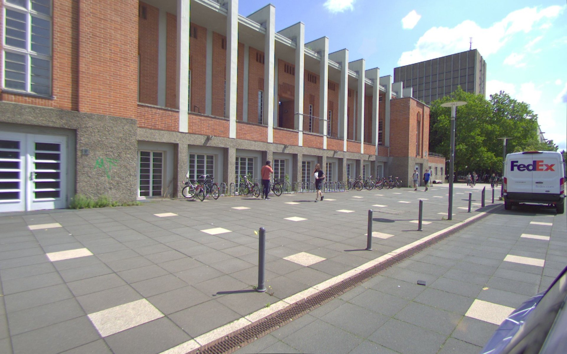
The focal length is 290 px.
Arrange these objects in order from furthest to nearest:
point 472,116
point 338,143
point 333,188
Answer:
point 472,116, point 338,143, point 333,188

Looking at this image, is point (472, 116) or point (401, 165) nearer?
point (401, 165)

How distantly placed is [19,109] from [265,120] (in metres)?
12.1

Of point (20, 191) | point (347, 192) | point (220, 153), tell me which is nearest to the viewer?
point (20, 191)

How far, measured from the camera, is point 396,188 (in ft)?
90.2

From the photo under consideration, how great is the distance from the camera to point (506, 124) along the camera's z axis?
57.9m

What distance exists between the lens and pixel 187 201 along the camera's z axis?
40.8 feet

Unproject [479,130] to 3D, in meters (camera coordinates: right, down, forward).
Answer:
(36.29, -7.57, 53.17)

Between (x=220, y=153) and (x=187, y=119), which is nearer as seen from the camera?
(x=187, y=119)

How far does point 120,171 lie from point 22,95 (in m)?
3.39

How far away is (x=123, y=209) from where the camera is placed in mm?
9572

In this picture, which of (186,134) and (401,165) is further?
(401,165)

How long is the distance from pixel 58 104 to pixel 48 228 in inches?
179

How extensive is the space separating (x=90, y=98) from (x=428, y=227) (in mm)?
11324

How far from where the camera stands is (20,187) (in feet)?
28.9

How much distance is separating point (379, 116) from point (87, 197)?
1140 inches

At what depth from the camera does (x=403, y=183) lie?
98.8ft

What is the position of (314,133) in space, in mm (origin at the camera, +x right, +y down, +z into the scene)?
(2605, -2846, 21756)

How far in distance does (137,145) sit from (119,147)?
303 centimetres

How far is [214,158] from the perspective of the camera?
16630mm

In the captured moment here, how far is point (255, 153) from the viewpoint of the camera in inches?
722

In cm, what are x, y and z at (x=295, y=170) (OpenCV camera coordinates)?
(113, -20, 2068)

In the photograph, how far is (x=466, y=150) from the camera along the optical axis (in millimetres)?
53082
